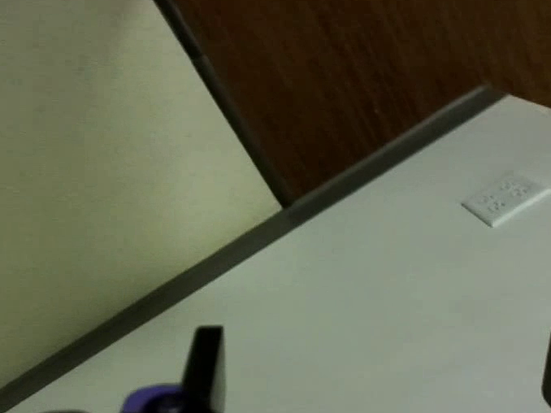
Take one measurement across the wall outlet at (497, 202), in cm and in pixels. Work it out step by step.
Physical size ≈ 12.1 cm
Endpoints: (475, 216), (533, 181)
Size in pixels = √((533 − 475)² + (216 − 181)²) = 68 px
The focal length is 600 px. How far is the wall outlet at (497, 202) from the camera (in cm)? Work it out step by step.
Distance = focal length × physical size / size in pixels = 600 × 12.1 / 68 = 106.8 cm
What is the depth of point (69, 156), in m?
1.349
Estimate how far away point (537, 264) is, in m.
0.912
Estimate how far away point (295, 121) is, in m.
1.450
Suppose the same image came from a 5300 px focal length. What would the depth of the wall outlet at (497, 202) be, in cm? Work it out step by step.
Distance = focal length × physical size / size in pixels = 5300 × 12.1 / 68 = 943.1 cm
